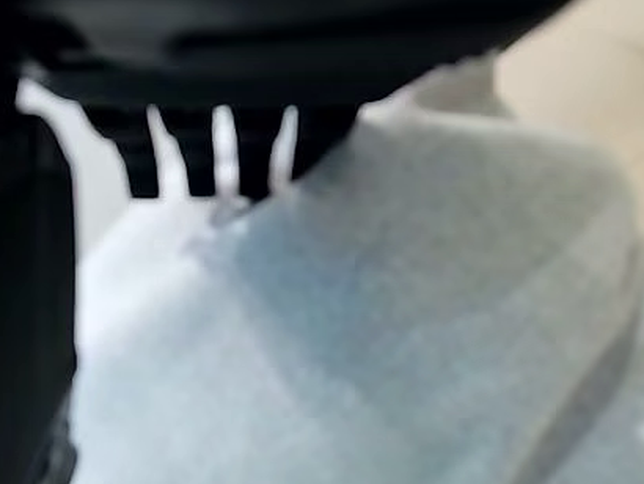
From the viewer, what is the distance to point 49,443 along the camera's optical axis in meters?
0.080

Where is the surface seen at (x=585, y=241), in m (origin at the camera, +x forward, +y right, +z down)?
(0.158, 0.079, -0.001)

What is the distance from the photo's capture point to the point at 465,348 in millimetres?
153

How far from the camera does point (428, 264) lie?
6.06 inches

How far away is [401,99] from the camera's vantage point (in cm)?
15.2

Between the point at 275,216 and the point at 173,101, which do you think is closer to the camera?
the point at 173,101

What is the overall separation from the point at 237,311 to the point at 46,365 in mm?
80

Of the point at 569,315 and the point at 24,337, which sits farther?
the point at 569,315

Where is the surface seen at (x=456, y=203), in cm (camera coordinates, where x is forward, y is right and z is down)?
(14.4, 3.8, -1.1)

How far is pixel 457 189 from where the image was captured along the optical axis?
0.471 ft

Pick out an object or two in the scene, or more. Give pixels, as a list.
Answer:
- grey cushion (379, 348)

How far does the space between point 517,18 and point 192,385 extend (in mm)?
131

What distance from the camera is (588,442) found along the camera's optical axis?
155 mm

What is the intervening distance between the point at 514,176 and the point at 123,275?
12.8cm

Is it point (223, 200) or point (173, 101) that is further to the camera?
point (223, 200)

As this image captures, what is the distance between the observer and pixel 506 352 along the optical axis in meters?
0.152

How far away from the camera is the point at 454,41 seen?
0.211ft
